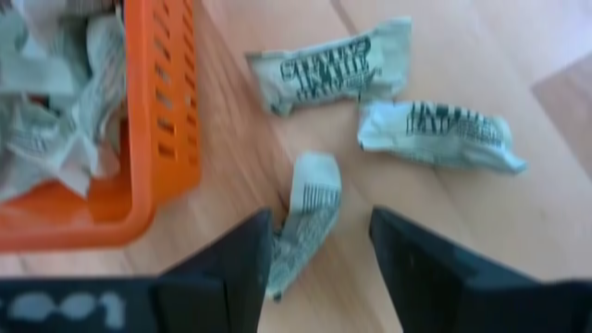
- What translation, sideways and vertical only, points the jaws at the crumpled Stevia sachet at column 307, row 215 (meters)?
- 0.007 metres left, then 0.005 metres up
